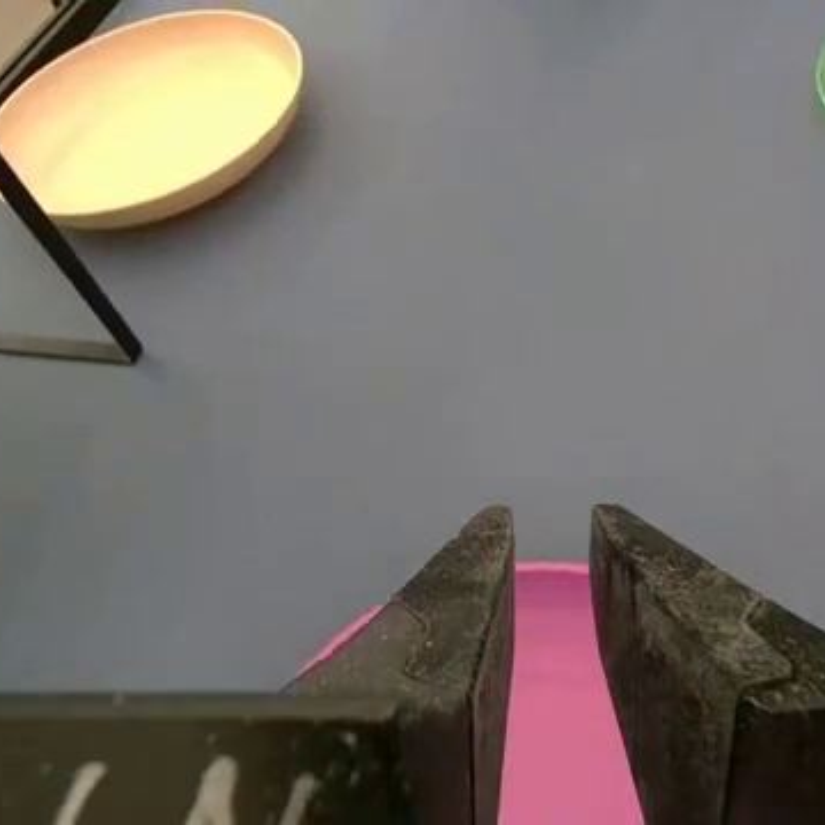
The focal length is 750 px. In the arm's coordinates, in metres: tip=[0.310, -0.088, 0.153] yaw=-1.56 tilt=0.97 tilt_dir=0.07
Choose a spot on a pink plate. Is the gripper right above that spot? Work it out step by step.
Pink plate: at (567, 778)
Where the gripper would land: (564, 763)
Gap right in the image ≈ 0.001 m
Gap up in the image ≈ -0.005 m
Image right, in the arm's axes = (cos(yaw), sin(yaw)) = (cos(-1.56), sin(-1.56)) = (0.011, -1.000)
Image up, in the arm's axes = (-sin(yaw), cos(yaw)) = (1.000, 0.011)
Move = gap right × image right + gap up × image up = 0.001 × (0.011, -1.000) + (-0.005) × (1.000, 0.011) = (-0.005, -0.001) m
Target = tip + move = (0.310, -0.088) + (-0.005, -0.001) = (0.305, -0.089) m
Length of the move = √((-0.005)² + (-0.001)²) = 0.005 m
Lined up (within 0.02 m)? 0.005 < 0.02, so yes
